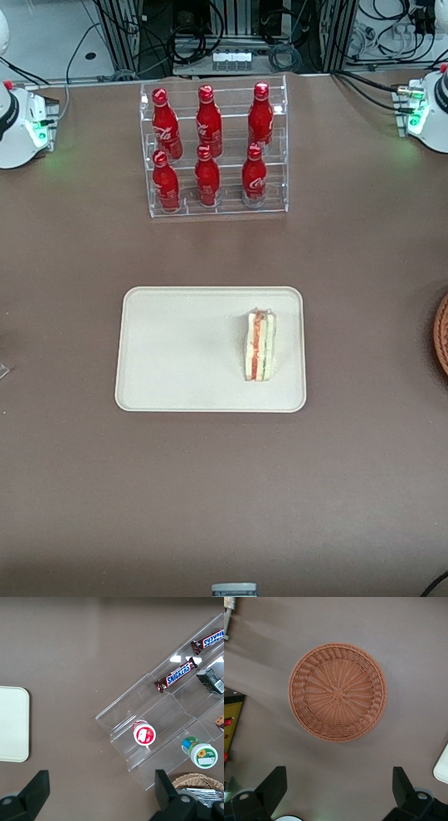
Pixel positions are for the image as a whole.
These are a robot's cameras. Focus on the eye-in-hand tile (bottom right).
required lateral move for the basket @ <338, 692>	Left
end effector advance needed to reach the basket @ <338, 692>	42.4 centimeters
